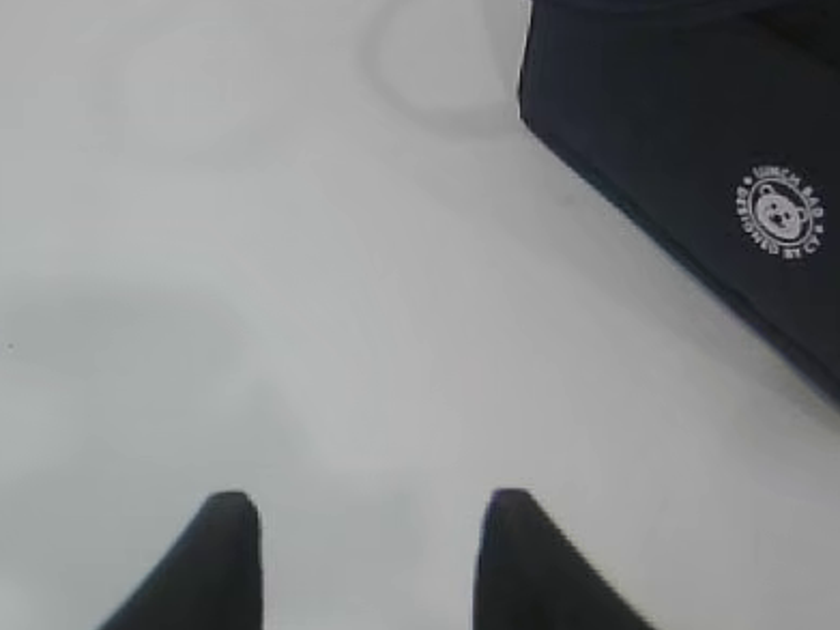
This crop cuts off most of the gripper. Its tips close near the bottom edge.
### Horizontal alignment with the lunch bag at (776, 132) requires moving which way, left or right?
I'd say right.

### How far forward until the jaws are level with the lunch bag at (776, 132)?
About 9.5 in.

